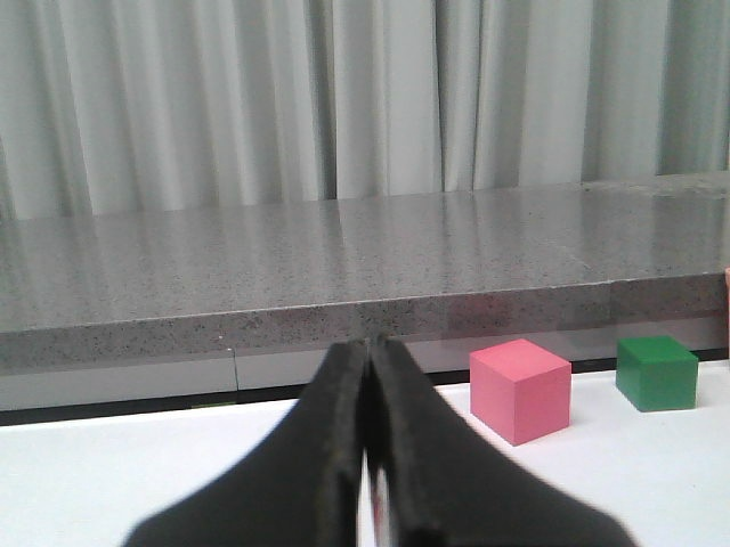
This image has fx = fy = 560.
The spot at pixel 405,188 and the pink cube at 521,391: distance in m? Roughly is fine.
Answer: about 0.75 metres
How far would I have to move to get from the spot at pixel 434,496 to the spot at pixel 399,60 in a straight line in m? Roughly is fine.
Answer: about 1.10 metres
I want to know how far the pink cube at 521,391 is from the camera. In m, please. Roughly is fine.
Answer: about 0.45 metres
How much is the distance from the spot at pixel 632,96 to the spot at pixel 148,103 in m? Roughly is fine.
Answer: about 0.98 metres
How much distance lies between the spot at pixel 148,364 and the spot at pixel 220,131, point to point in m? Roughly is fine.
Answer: about 0.69 metres
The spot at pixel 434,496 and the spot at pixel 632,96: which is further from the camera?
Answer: the spot at pixel 632,96
